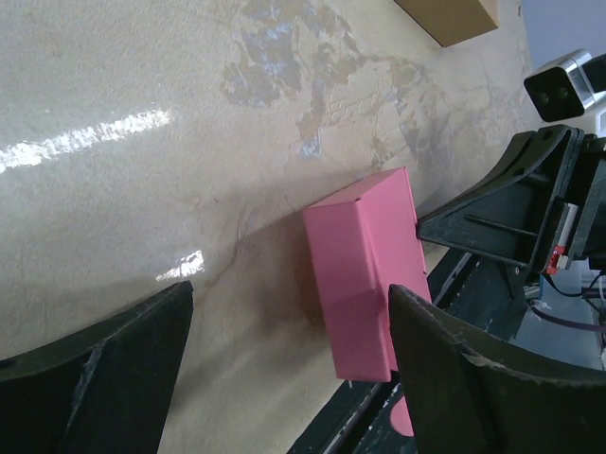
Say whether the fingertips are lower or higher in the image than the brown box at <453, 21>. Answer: Lower
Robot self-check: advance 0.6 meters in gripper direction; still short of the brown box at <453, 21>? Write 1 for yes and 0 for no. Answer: 0
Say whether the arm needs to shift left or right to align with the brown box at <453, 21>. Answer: Right
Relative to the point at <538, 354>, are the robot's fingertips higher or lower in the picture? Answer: Higher
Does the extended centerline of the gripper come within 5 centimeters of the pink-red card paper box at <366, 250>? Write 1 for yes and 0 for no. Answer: 1
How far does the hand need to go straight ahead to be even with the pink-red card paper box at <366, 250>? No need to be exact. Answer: 0.02 meters
